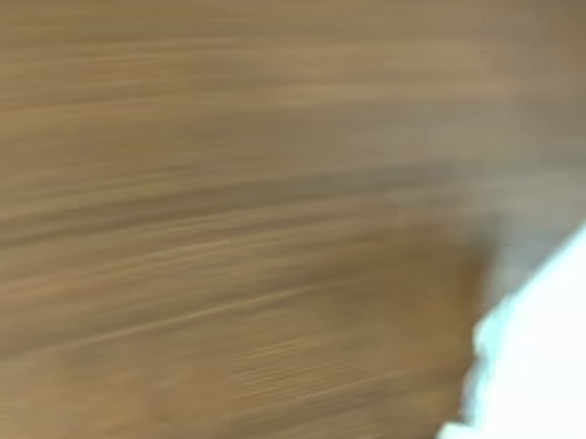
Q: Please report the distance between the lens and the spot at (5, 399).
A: 11.5 in
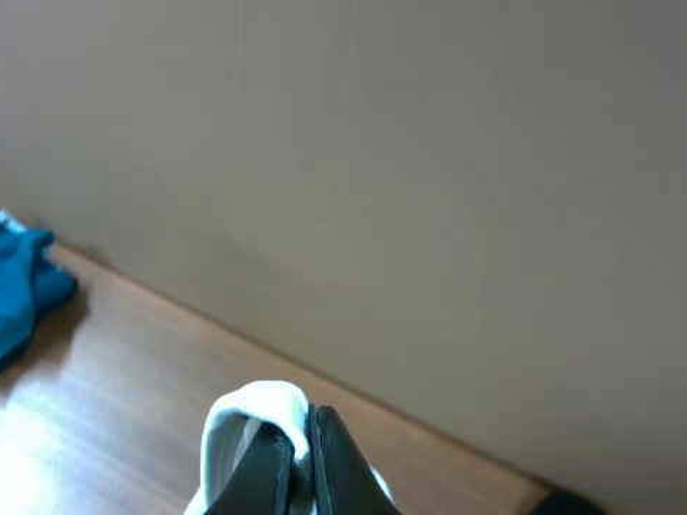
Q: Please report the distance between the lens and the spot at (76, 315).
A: 26.6 in
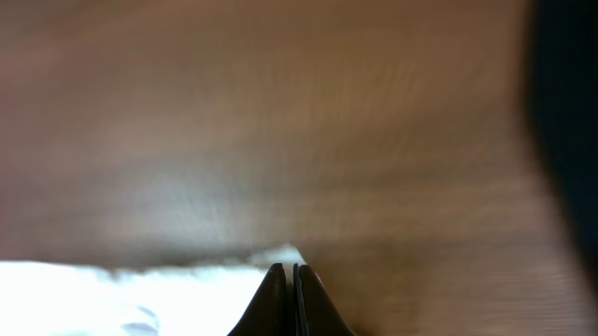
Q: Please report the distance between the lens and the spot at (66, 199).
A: 11.6 in
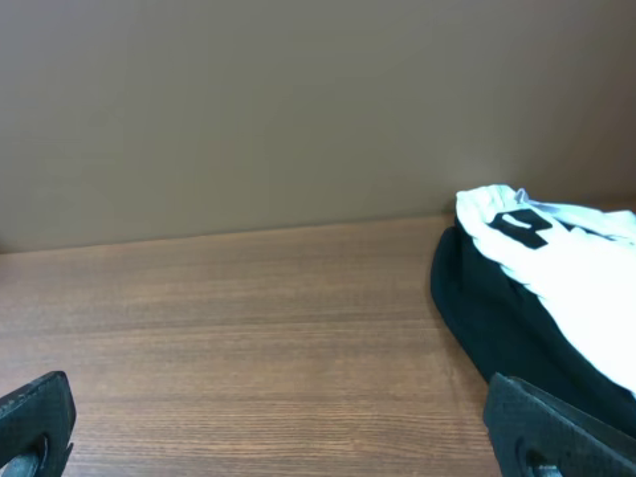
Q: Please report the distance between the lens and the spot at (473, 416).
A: 12.1 in
